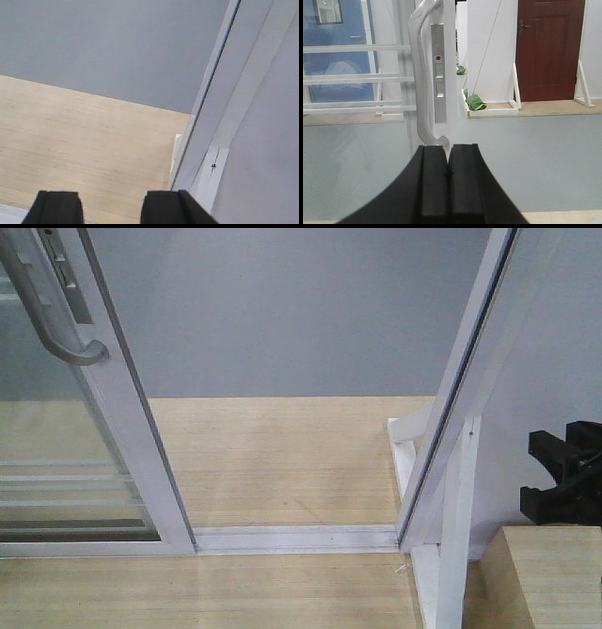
Am I right that point <52, 117> is closer to the camera than point <37, 213>, or not?
No.
Please estimate how far point <52, 117> lies from point <14, 57>. I need it in metres.
0.39 m.
Between point <37, 213> and point <75, 90>, what's the distance? I need it in metres.
1.37 m.
Guess how far point <242, 52> is from the lens. I need it in metres.
0.47 m.
In this image, which is closer: point <75, 90> or point <205, 95>?
Point <205, 95>.
What's the as-the-crow-flies distance from point <205, 95> to point <60, 44>? I need it in metres.
1.23 m.
What's the camera's distance to point <60, 44>? I need it in metres.
1.63 m.
Could you estimate how far point <14, 57> is from the camera? I need it in metres.
1.53 m.
